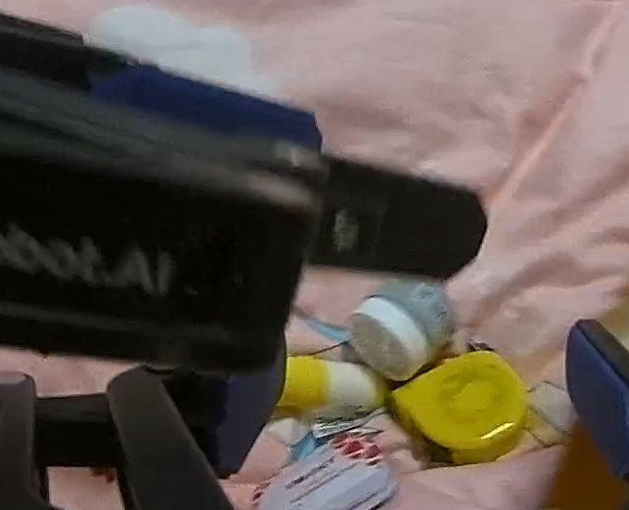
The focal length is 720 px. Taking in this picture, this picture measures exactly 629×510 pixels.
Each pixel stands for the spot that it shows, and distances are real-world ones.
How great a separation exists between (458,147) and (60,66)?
0.897 feet

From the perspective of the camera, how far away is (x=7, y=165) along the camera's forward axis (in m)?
0.063

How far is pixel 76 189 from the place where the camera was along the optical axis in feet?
0.222

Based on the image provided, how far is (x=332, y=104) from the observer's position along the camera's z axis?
372 millimetres

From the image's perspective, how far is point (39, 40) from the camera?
0.148 meters

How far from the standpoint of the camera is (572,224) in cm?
35.7

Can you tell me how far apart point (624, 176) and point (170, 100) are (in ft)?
0.911

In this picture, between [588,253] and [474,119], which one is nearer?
[588,253]

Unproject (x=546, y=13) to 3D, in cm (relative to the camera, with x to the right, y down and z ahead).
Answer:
(14.1, -14.8, 41.7)

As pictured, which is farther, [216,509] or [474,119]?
[474,119]

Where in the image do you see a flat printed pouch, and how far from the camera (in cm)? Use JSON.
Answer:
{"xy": [329, 489], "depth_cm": 28.3}

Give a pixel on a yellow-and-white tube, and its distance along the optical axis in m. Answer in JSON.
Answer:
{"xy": [329, 387], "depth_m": 0.330}

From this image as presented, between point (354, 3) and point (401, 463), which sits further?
point (354, 3)

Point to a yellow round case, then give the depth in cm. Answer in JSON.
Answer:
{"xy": [466, 406], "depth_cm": 31.2}

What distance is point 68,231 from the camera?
0.069 metres

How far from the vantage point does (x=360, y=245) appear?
0.422 feet

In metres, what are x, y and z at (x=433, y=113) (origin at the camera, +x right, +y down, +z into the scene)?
(0.063, -0.075, 0.385)

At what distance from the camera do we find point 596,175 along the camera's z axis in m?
0.360

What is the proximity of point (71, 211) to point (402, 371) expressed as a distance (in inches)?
10.50

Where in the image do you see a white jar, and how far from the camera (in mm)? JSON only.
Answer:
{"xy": [397, 328], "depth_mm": 315}

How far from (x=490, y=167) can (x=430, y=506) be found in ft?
0.627
